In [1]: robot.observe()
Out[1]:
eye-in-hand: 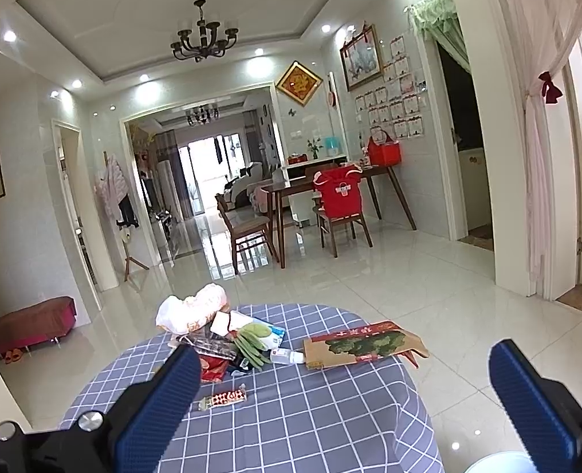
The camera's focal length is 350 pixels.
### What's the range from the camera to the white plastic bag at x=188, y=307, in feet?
Approximately 1.9 ft

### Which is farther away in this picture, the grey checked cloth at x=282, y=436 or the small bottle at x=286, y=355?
The small bottle

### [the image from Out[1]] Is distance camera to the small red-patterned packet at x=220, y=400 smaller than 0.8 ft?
No

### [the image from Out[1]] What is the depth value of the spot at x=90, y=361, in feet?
Approximately 7.6 ft

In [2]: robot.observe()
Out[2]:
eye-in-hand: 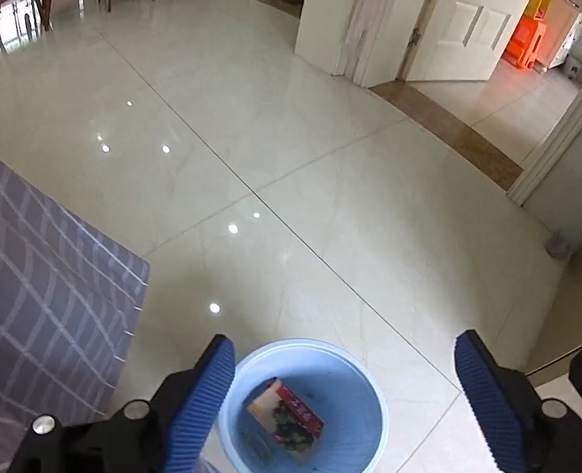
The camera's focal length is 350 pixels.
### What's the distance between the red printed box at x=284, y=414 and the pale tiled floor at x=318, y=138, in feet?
Approximately 3.2 ft

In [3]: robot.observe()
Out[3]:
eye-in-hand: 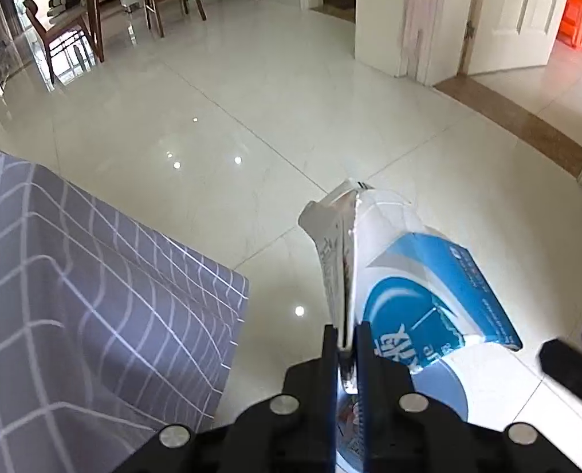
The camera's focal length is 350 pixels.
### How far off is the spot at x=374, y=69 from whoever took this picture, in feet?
Approximately 5.4 ft

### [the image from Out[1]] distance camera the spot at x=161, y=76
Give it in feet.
Approximately 15.5 ft

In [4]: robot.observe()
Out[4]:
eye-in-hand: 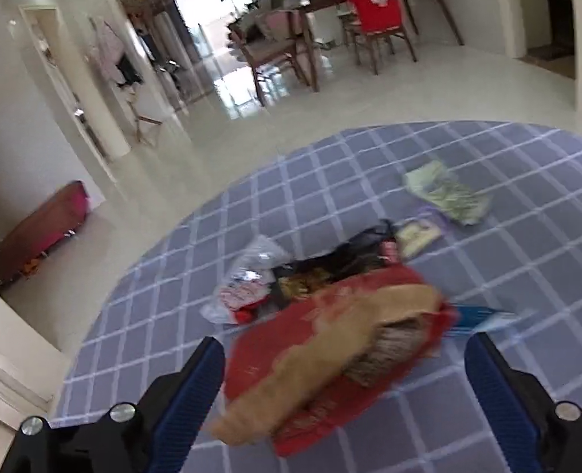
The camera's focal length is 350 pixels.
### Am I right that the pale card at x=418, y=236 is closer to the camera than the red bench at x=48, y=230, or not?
Yes

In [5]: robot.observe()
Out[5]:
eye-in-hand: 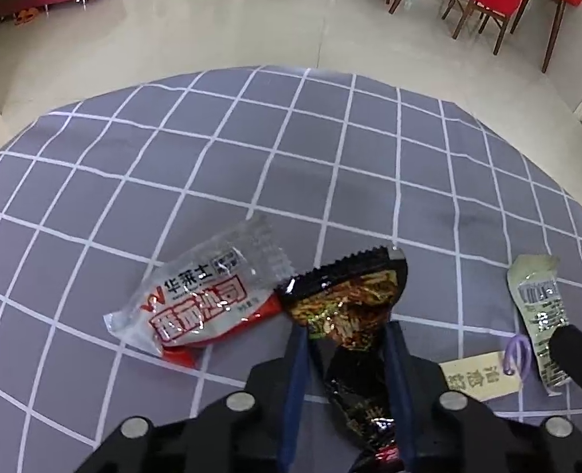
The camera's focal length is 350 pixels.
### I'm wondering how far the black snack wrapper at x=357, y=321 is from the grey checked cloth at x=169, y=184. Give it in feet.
Approximately 0.4 ft

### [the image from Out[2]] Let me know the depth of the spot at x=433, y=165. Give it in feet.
Approximately 4.2 ft

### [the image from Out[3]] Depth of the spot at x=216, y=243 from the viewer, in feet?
Approximately 3.4 ft

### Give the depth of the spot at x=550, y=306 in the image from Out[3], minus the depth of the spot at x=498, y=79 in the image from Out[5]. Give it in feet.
-3.8 ft

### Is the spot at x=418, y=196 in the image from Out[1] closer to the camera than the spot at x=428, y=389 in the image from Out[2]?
No

